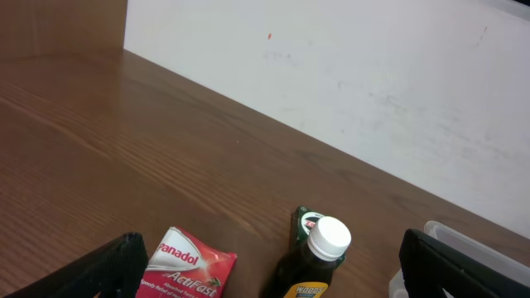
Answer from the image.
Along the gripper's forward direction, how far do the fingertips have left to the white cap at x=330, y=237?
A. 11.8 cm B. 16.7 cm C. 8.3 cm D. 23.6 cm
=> C. 8.3 cm
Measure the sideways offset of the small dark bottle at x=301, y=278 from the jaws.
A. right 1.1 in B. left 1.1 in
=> A. right 1.1 in
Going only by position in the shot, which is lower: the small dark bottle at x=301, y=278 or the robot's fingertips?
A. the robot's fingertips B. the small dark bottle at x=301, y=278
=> B. the small dark bottle at x=301, y=278
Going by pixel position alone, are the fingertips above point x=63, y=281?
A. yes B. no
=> A. yes
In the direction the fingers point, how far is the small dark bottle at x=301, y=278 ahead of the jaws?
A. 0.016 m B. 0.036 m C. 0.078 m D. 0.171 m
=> C. 0.078 m
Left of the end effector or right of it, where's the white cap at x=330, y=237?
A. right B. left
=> A. right
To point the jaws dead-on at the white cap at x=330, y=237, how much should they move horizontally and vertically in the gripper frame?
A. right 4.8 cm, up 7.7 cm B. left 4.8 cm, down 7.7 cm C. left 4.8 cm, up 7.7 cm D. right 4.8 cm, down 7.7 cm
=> D. right 4.8 cm, down 7.7 cm
